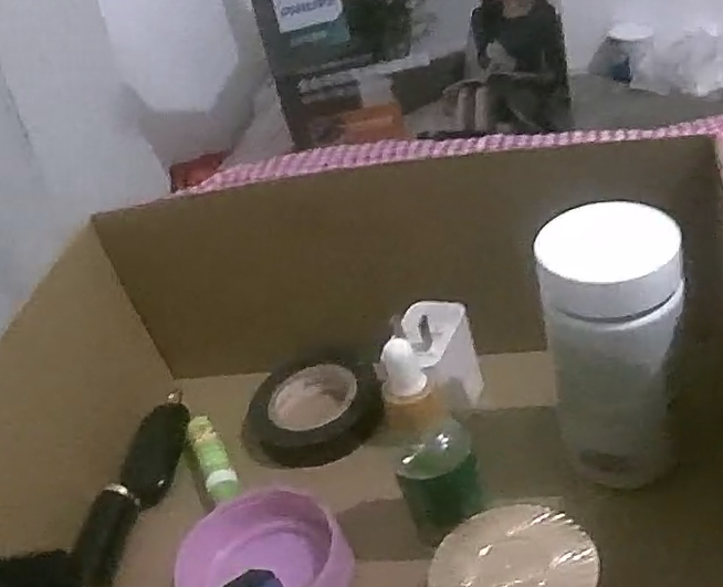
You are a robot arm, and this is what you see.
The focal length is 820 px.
Does the spot at 513,553 lie farther from the camera than the point at 484,213? No.
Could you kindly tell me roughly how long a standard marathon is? About 42 kilometres
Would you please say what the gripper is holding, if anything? Nothing that can be seen
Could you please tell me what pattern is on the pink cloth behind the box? A pink and white check
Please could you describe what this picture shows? An open cardboard box holds a roll of dark tape, a dropper bottle of green liquid, a white lidded container, a purple round item and other small things, with a checked cloth and some clutter behind it.
